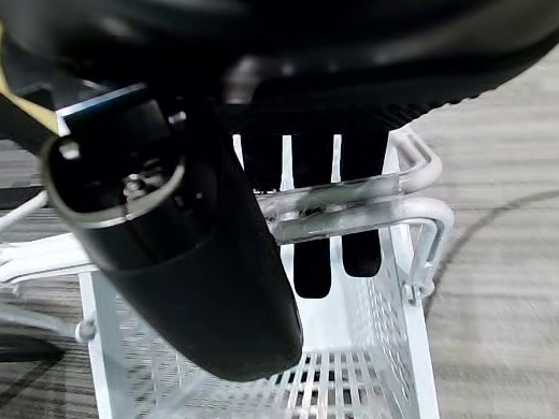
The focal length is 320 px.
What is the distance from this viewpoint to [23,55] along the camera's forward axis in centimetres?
5.8

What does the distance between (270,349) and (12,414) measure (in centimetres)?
95.8

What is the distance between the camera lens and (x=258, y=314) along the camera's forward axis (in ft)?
0.250

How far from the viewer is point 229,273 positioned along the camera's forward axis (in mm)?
68

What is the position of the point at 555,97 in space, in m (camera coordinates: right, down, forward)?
(0.598, -0.243, 0.711)

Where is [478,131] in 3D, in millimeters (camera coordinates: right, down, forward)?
(436, -170, 719)

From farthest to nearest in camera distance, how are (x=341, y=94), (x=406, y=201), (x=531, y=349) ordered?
(x=531, y=349)
(x=406, y=201)
(x=341, y=94)

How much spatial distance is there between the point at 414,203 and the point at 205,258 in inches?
2.55

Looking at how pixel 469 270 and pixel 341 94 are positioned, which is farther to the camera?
pixel 469 270

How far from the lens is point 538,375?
51.8cm

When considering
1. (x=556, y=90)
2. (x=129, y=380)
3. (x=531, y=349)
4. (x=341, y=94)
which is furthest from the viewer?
(x=556, y=90)

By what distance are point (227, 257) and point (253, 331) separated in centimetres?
2.3

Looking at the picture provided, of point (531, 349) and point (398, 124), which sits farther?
point (531, 349)

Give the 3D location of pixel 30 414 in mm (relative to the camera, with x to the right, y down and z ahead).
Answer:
(-549, 452, 694)

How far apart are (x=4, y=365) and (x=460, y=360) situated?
3.284 feet

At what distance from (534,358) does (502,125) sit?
1.563 feet

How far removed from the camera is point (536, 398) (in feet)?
1.660

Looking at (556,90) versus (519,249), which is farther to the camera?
(556,90)

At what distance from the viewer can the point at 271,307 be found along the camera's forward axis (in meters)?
0.079

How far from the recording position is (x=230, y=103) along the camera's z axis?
64 mm

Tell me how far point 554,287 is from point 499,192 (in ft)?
0.661

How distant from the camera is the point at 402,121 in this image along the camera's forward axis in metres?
0.083

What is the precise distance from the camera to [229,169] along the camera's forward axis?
0.215 feet
